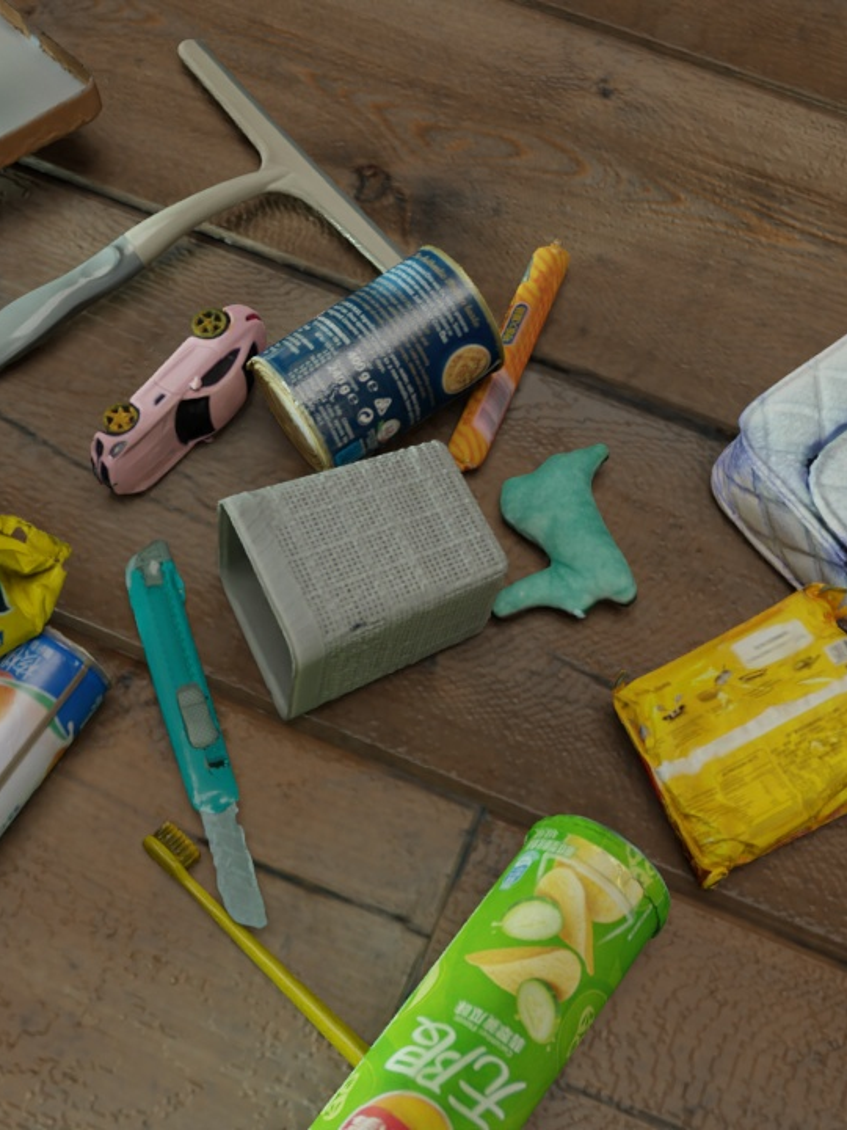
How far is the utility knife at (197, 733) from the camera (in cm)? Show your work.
Opposite edges: (143, 547), (246, 927)
Physical size across the line of sight ≈ 18.7 cm
Size in the image = √((246 - 143)² + (927 - 547)²) = 394 px
Focal length ≈ 1440 px
Depth = focal length × physical size / size in the image = 1440 × 18.7 / 394 = 68.3 cm
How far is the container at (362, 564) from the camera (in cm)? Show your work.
Opposite edges: (236, 619), (480, 508)
Physical size across the line of sight ≈ 12.8 cm
Size in the image = √((480 - 236)² + (619 - 508)²) = 268 px
Depth = focal length × physical size / size in the image = 1440 × 12.8 / 268 = 68.8 cm
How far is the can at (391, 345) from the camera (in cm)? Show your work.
Opposite edges: (281, 425), (482, 296)
Physical size across the line of sight ≈ 12.3 cm
Size in the image = √((482 - 281)² + (425 - 296)²) = 239 px
Depth = focal length × physical size / size in the image = 1440 × 12.3 / 239 = 74.1 cm
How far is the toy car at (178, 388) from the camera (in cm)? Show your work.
Opposite edges: (260, 315), (101, 483)
Physical size across the line of sight ≈ 11.9 cm
Size in the image = √((260 - 101)² + (483 - 315)²) = 231 px
Depth = focal length × physical size / size in the image = 1440 × 11.9 / 231 = 74.2 cm
